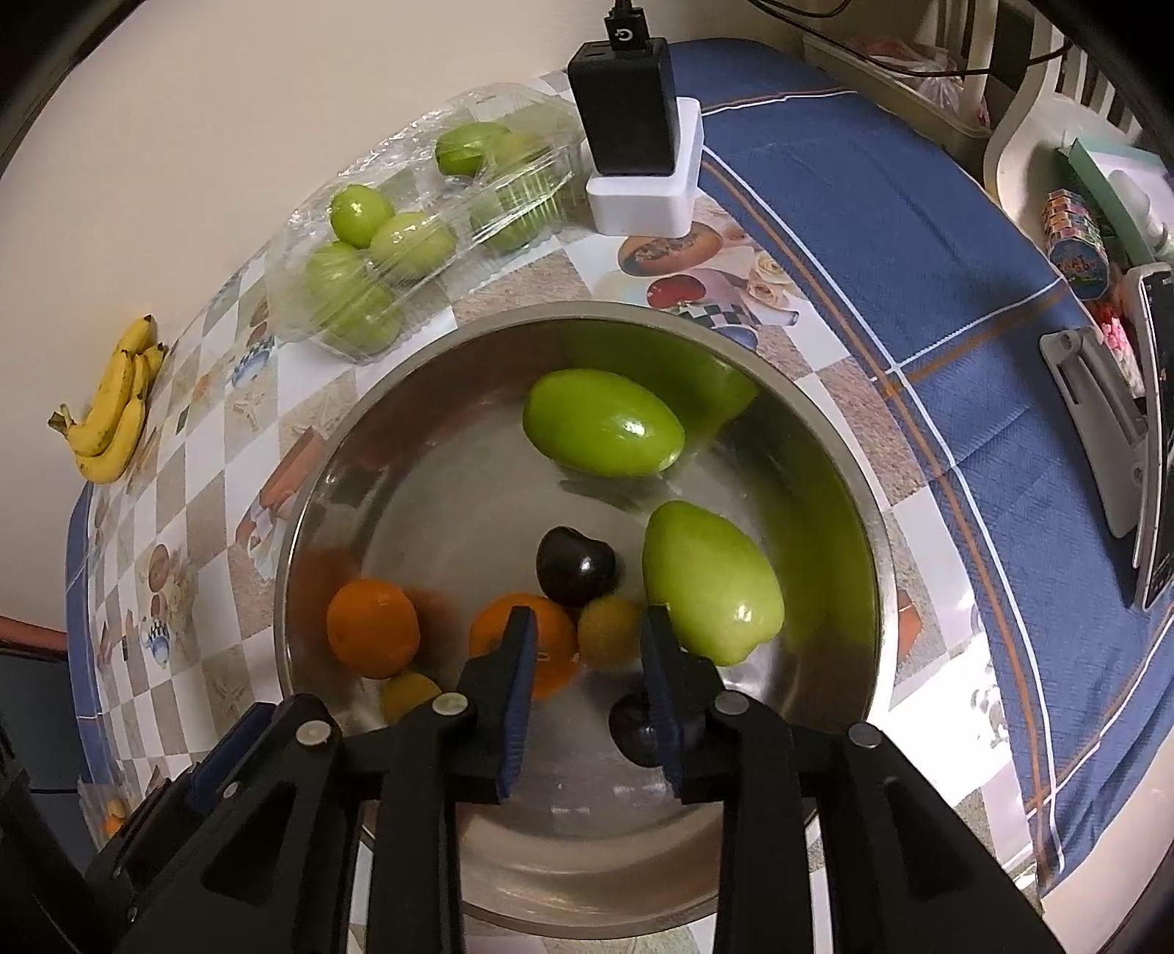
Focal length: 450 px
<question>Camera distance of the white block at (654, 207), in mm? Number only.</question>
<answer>178</answer>
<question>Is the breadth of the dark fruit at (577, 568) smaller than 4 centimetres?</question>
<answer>yes</answer>
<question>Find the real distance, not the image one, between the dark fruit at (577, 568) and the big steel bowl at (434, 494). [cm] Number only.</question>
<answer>8.0</answer>
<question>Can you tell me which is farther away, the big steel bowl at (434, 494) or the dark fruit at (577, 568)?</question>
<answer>big steel bowl</answer>
